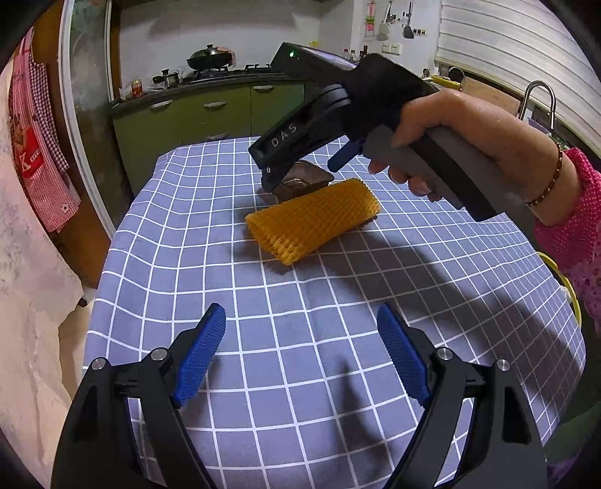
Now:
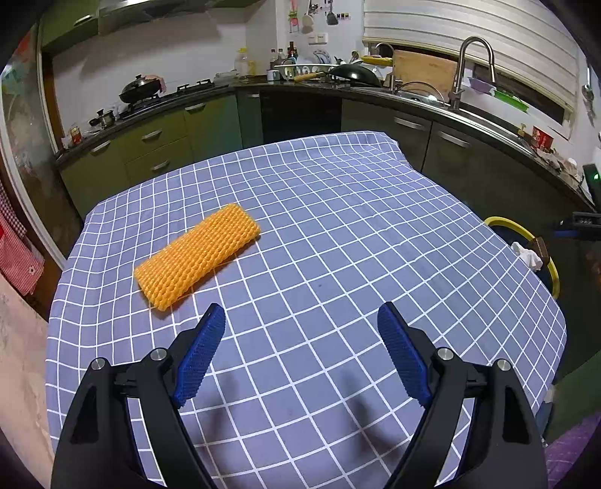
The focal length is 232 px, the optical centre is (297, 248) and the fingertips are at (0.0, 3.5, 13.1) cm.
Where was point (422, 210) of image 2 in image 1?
[495, 229]
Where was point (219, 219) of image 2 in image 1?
[342, 189]
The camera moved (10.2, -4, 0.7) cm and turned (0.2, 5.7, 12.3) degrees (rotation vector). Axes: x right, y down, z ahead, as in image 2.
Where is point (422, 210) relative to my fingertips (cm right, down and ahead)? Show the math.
Same point in image 1: (495, 229)
Lens distortion: too large to triangulate
Estimated depth ~ 29.5 cm
Right of the camera ~ 17.8 cm
Down from the camera ~ -5.4 cm
Offset = (right, down, depth) - fingertips = (17.8, -5.4, 29.5) - (0.0, 3.5, 13.1) = (17.8, -8.9, 16.4) cm
Between the fingers? no
